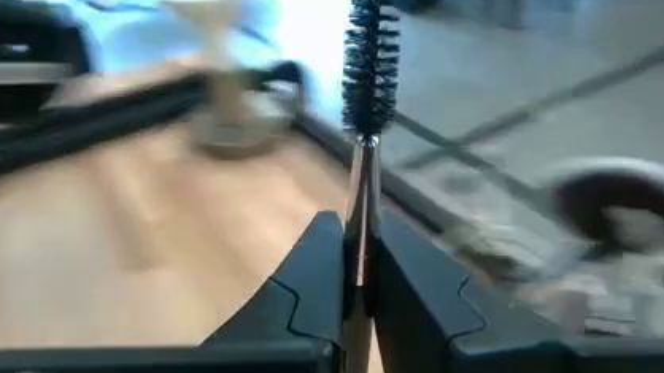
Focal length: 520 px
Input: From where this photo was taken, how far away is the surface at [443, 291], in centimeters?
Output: 7.3 centimeters
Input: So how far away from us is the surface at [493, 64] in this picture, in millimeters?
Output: 2663 millimeters
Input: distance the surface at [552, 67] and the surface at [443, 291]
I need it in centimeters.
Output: 285.5 centimeters
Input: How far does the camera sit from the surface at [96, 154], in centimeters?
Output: 50.9 centimeters
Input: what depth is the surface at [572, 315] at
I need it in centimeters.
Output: 26.0 centimeters
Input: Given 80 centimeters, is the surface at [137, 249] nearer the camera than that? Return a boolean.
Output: true
